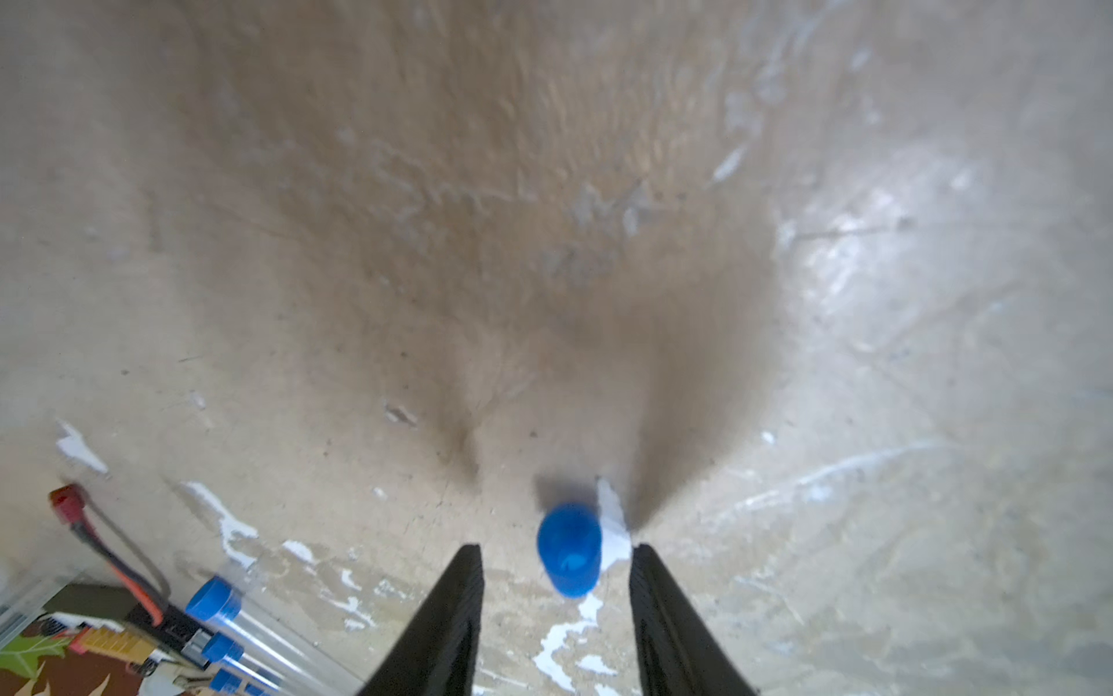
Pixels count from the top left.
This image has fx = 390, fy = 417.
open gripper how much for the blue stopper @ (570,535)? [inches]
0.6 inches wide.
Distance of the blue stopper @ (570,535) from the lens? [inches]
Somewhere near 3.8 inches.
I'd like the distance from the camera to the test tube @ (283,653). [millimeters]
Maybe 264 millimeters.
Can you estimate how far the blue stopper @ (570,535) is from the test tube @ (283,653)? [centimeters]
That's roughly 29.4 centimeters.
